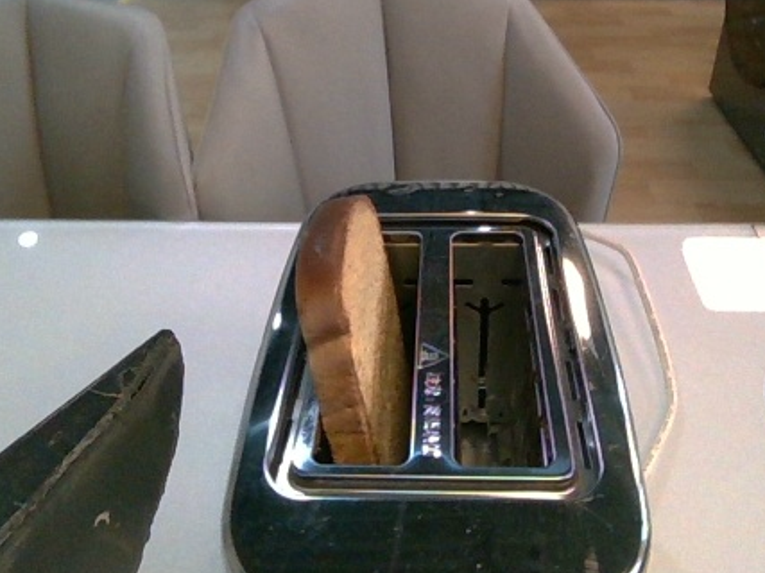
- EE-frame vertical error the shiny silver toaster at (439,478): down 14.0 cm
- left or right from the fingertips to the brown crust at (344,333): left
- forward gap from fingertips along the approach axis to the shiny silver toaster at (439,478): 9.2 cm
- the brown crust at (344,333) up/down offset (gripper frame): down 10.8 cm
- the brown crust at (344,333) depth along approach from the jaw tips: 13.2 cm
